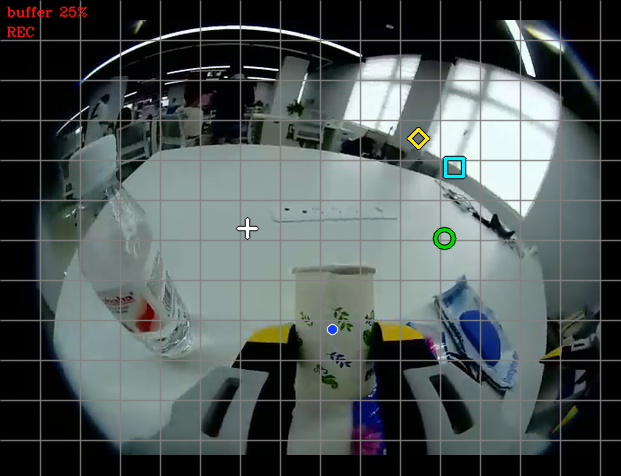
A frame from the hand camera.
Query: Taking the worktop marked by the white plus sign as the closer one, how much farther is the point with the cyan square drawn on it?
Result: 168.9 cm.
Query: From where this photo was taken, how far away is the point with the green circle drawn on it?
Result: 44.8 cm.
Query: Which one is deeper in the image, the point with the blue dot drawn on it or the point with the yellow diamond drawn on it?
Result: The point with the yellow diamond drawn on it.
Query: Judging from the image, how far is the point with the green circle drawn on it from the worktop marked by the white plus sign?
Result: 46.7 cm.
